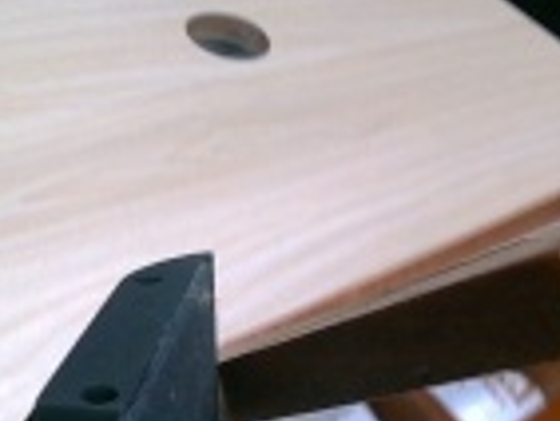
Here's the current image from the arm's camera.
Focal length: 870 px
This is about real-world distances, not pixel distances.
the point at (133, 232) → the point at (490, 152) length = 0.223 metres
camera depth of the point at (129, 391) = 0.073 metres
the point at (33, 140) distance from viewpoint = 0.404 metres
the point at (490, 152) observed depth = 0.493 metres
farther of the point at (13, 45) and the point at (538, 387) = The point at (13, 45)
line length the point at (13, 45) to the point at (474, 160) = 0.251 metres
